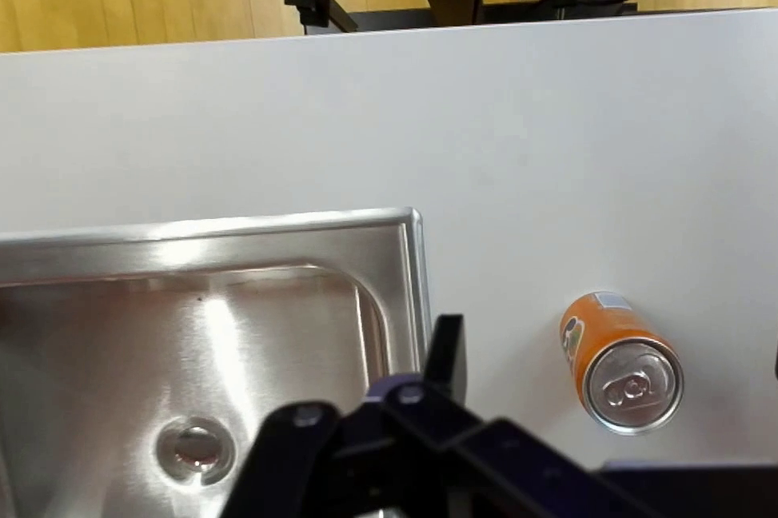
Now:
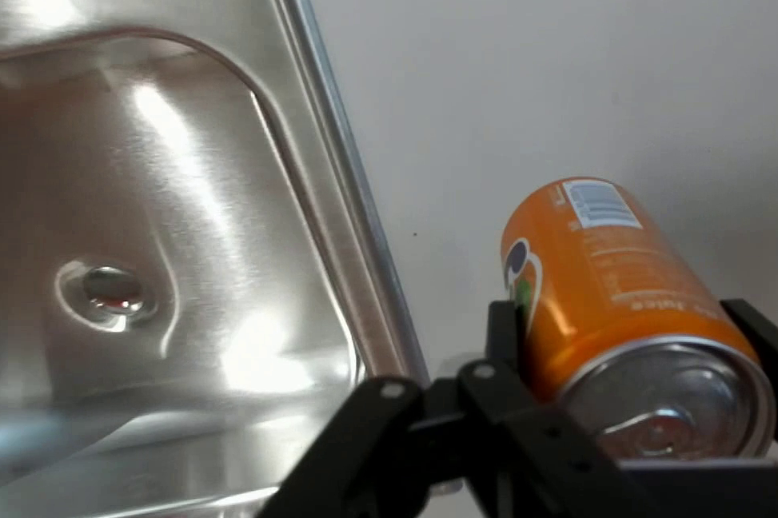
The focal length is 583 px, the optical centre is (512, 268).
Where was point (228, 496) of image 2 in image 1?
out of view
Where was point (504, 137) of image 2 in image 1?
[537, 355]
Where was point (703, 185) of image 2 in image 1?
[683, 405]
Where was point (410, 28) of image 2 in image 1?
[483, 278]
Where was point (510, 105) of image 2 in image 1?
[543, 332]
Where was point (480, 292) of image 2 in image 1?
hidden
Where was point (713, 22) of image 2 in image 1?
[684, 292]
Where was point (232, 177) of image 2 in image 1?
[325, 365]
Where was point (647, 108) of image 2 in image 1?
hidden
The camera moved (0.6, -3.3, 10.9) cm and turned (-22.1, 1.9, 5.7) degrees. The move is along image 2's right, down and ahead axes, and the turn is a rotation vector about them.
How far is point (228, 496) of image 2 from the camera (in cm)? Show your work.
Match in image 1: out of view, so can't triangulate
Depth ≈ 42.5 cm
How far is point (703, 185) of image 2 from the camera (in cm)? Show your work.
Match in image 1: (683, 405)
Lens distortion: small
Without the rotation = (683, 405) rotated by (22.1, -1.9, -5.7) degrees = (662, 161)
Shift in x = 662 − 703 = -41 px
Pixels from centre = 662 − 512 = 150 px
Depth = (focal length × move right − pixels from centre × move ahead) / shift = (583 × 0.6 − 150 × 10.9) / (-41) = (349.8 − 1635) / (-41) = -1285.2 / (-41) = 31.3 cm
